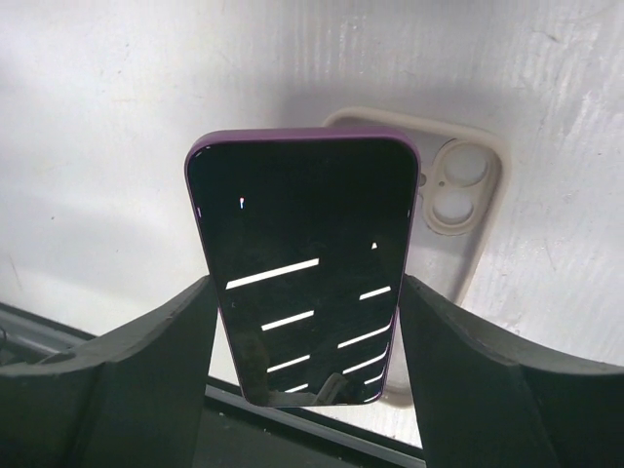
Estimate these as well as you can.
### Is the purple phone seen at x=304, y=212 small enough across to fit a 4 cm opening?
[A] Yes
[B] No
B

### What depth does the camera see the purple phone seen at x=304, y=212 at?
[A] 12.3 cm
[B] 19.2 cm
A

